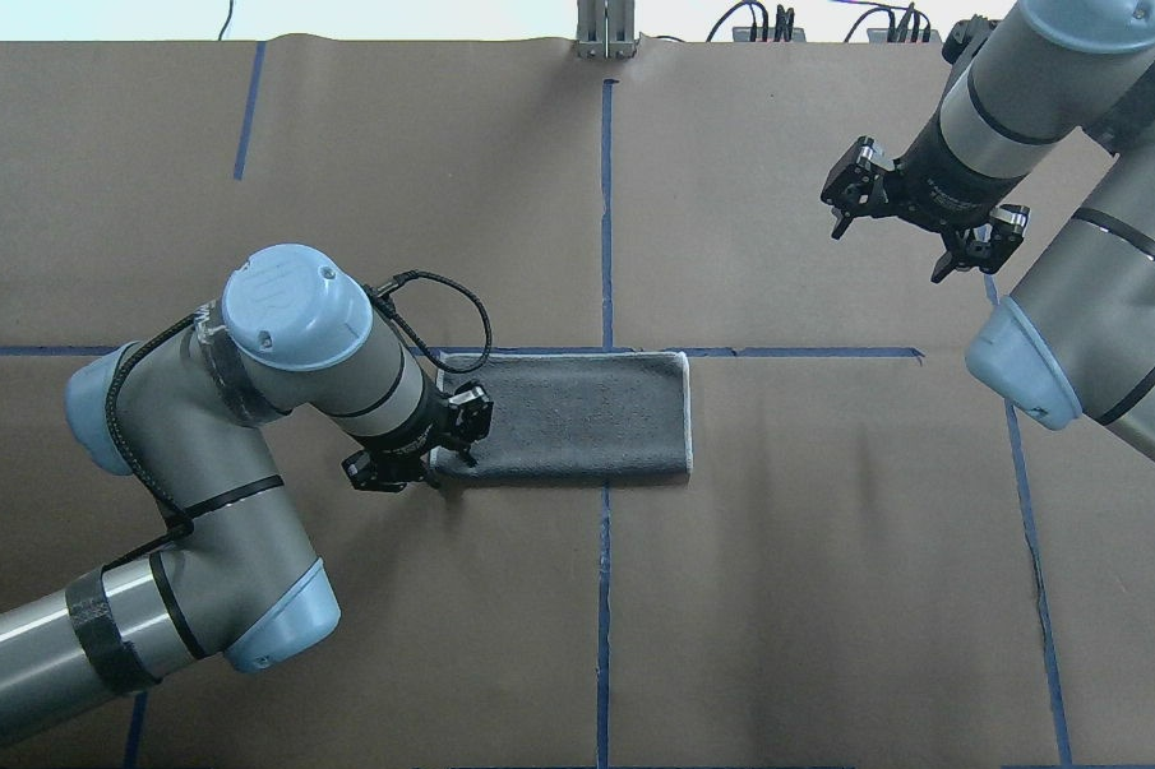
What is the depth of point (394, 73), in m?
1.021
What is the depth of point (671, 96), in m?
1.017
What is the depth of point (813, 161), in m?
0.981
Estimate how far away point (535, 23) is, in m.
1.190
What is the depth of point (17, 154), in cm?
97.6
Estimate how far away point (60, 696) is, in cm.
51.6
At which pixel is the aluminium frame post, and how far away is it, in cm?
(606, 28), 99.1 cm
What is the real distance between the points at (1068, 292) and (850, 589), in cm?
38.6
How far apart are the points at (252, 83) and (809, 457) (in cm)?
75.6
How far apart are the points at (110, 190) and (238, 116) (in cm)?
15.8
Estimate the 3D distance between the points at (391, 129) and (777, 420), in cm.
53.6
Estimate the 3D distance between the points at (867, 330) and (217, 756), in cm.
71.9
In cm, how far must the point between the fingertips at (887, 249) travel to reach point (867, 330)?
15.5
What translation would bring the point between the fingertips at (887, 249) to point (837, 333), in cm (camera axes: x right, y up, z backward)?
-0.7, -5.1, -14.7
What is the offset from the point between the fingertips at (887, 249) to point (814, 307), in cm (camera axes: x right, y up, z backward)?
-2.7, -2.2, -16.3
